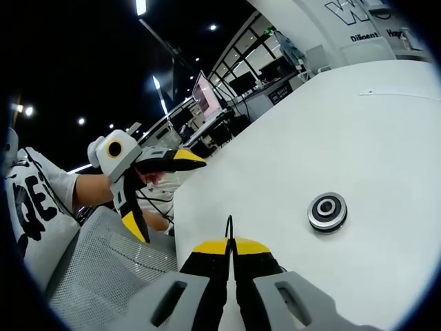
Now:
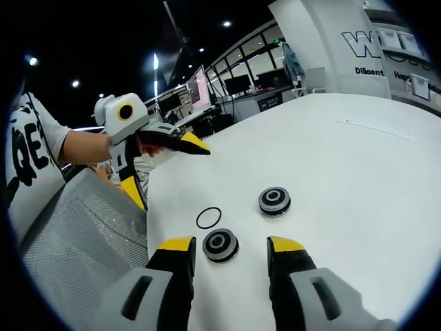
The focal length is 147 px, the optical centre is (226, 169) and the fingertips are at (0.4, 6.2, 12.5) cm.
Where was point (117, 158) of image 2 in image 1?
[117, 196]
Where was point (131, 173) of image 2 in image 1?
[131, 208]
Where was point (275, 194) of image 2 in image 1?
[328, 205]
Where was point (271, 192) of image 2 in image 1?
[323, 202]
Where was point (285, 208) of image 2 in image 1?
[343, 221]
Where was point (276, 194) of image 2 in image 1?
[330, 205]
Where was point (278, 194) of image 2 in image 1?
[333, 205]
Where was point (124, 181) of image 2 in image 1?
[125, 217]
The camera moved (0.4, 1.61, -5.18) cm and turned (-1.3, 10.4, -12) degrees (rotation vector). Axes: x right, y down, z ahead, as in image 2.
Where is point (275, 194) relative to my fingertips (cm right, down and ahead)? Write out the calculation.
In image 1: (328, 205)
Lens distortion: too large to triangulate
Estimated depth ≈ 18.4 cm
Right of the camera ≈ 6.4 cm
Down from the camera ≈ 3.3 cm
From the fingertips = (right, down, depth) - fingertips = (6.4, 3.3, 18.4) - (0.4, 6.2, 12.5) = (6.0, -2.9, 5.9) cm
Would closing now pinch that exact spot? no
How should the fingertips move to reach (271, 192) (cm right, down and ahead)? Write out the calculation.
In image 1: (323, 202)
Lens distortion: too large to triangulate
Estimated depth ≈ 18.7 cm
Right of the camera ≈ 6.0 cm
Down from the camera ≈ 3.1 cm
From the fingertips = (right, down, depth) - fingertips = (6.0, 3.1, 18.7) - (0.4, 6.2, 12.5) = (5.6, -3.1, 6.2) cm
Would closing now pinch that exact spot? no
